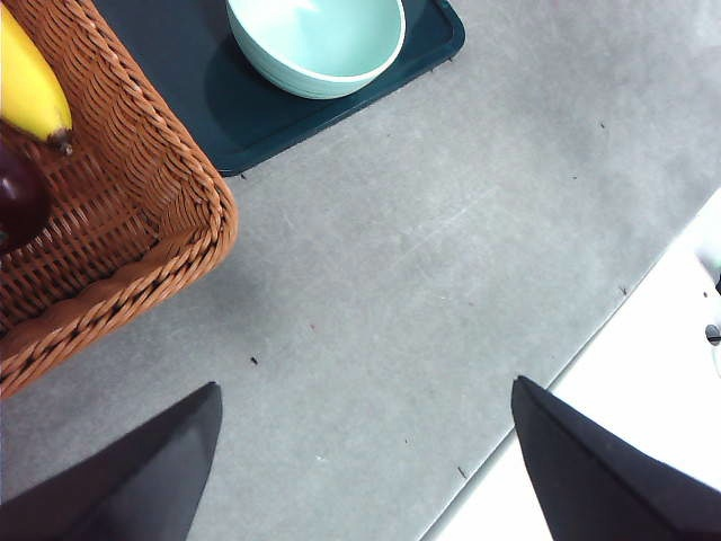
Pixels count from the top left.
How big is the gap between the gripper tips and the tray at (239, 117)?
A) 0.620 metres B) 0.276 metres C) 0.414 metres
Answer: B) 0.276 metres
Robot, is the banana under 0.1 metres from your finger tips?
A) Yes B) No
Answer: B) No
Still short of the wicker basket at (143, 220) after the jaws advance 0.4 metres straight ahead?
A) Yes B) No
Answer: B) No
Does the wicker basket lie left or right of the jaws?
A) left B) right
Answer: A) left
